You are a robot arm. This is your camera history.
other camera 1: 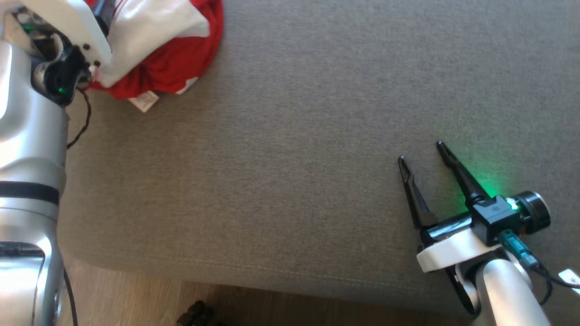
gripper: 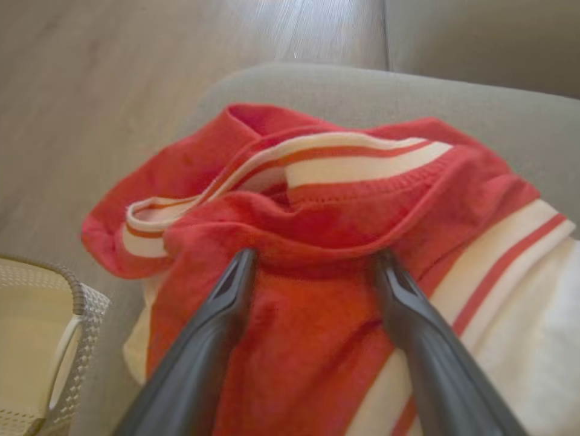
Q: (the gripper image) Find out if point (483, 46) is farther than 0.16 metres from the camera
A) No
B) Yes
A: B) Yes
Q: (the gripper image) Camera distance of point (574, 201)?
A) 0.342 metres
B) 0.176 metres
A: B) 0.176 metres
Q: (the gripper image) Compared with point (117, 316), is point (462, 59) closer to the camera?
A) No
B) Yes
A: A) No
